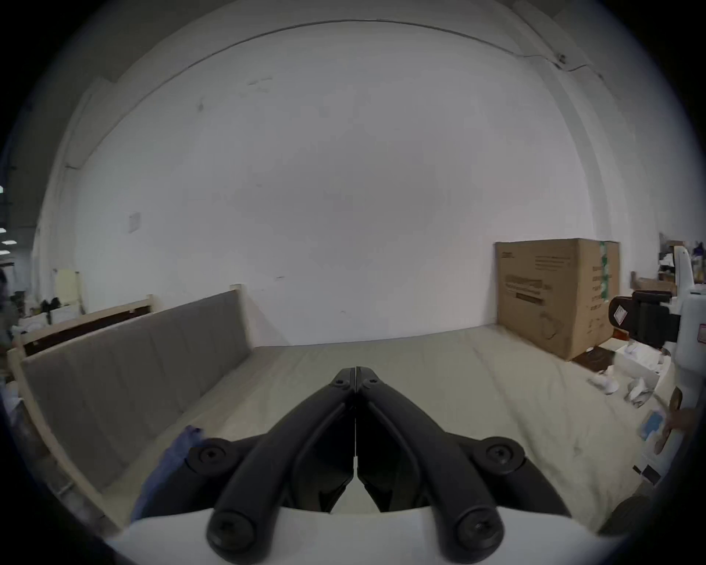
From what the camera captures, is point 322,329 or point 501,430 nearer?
point 501,430

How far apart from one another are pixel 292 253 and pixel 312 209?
10.27 inches

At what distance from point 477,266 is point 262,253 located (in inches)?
48.21

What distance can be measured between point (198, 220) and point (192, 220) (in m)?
0.057

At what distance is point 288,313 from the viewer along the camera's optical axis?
111.9 centimetres

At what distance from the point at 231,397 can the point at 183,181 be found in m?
1.396

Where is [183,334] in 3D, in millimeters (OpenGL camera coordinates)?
(-626, -187, -589)

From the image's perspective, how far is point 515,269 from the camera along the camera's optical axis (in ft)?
2.932

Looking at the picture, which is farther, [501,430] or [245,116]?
[245,116]

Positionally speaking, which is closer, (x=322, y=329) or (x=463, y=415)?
(x=463, y=415)

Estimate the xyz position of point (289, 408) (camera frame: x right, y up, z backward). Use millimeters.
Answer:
(-205, -401, -571)

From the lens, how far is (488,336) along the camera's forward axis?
36.44 inches

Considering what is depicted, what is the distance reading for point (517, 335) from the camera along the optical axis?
85.0cm

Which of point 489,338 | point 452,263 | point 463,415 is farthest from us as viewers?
point 452,263

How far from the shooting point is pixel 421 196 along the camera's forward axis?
1.030 meters

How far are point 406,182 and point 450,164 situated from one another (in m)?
0.314

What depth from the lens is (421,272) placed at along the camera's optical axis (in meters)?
1.082

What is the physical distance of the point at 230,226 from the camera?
1060 mm

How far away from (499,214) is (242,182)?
155.0cm

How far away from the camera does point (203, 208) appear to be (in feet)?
3.423

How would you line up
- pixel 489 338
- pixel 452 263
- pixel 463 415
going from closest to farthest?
pixel 463 415 → pixel 489 338 → pixel 452 263

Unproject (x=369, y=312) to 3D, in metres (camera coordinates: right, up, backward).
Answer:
(0.087, -0.155, -1.110)

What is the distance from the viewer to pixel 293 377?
777 millimetres
